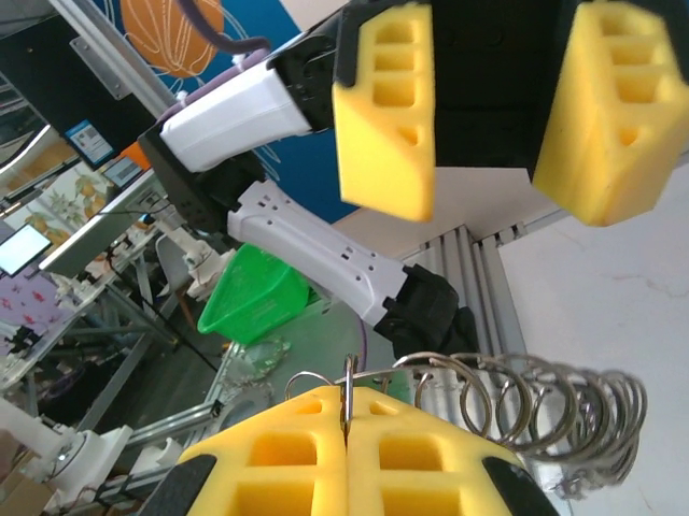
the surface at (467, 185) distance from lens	70 centimetres.
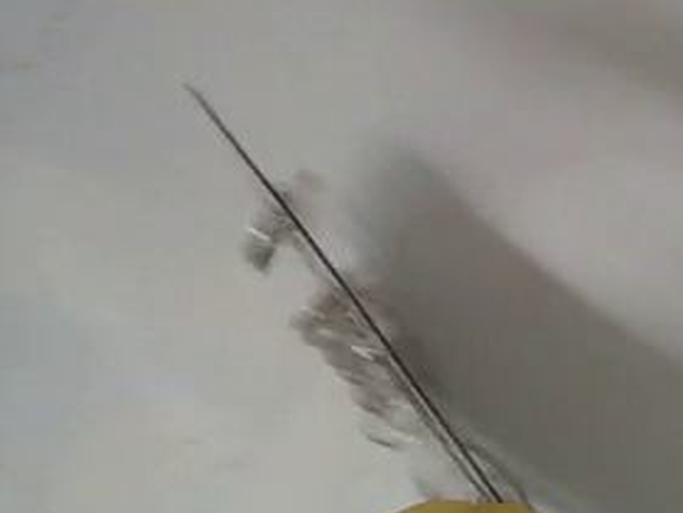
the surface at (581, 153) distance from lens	25 centimetres.
